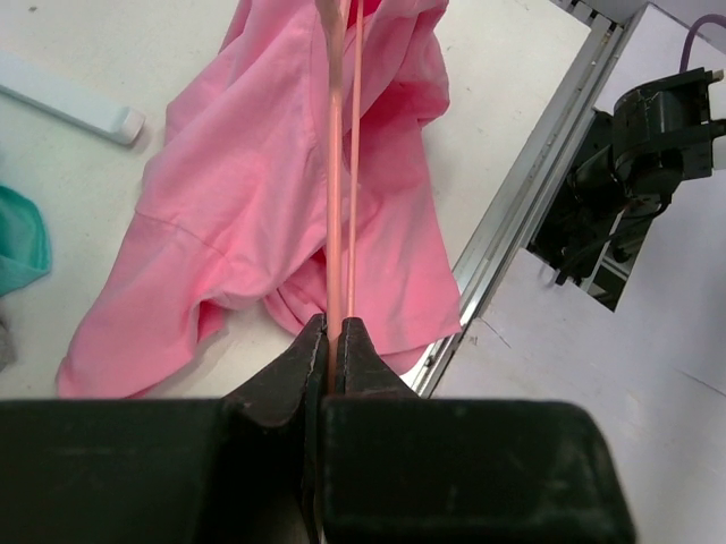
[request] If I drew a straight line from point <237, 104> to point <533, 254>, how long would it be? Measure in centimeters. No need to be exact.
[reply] 32 centimeters
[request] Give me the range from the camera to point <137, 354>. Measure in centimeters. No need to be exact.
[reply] 35 centimeters
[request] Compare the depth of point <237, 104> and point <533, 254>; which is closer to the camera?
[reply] point <237, 104>
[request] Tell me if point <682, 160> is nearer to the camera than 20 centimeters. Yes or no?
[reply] no
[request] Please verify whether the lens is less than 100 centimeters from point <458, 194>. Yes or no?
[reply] yes
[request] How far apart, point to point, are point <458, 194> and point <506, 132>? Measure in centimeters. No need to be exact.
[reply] 10 centimeters
